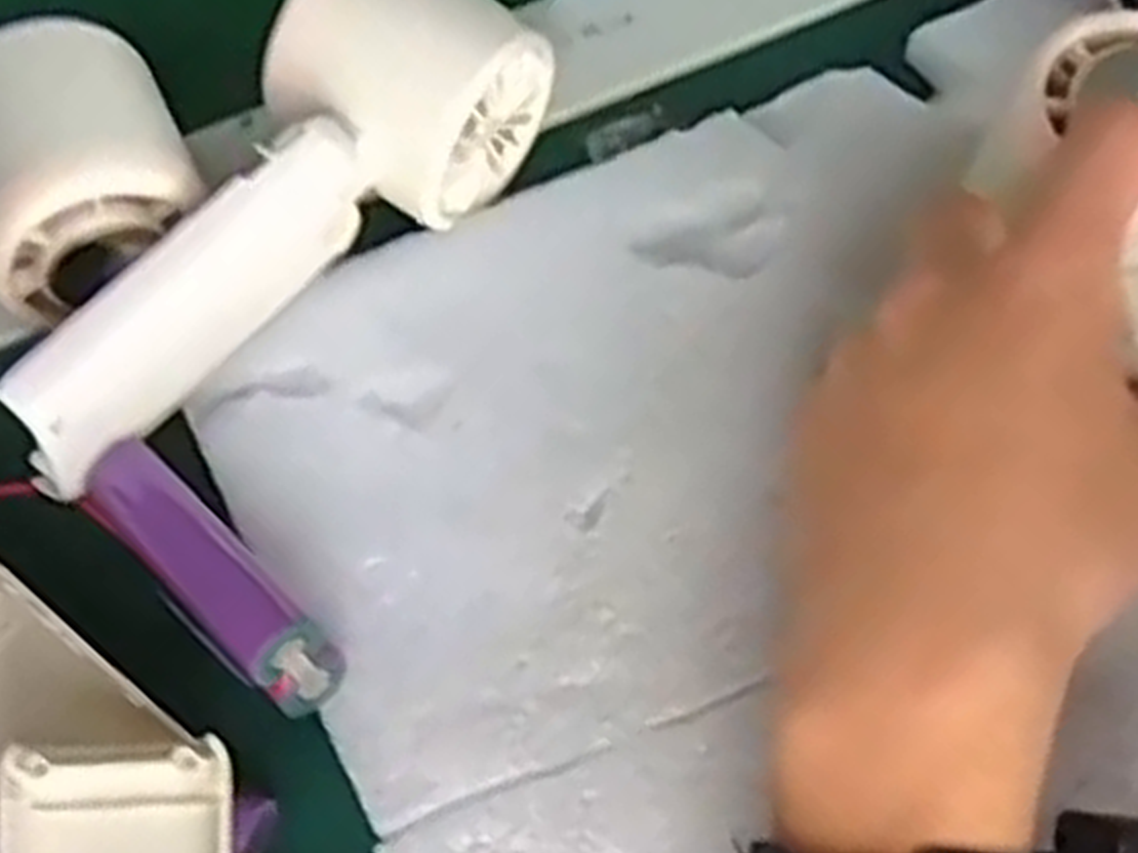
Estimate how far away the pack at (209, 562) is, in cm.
32.3
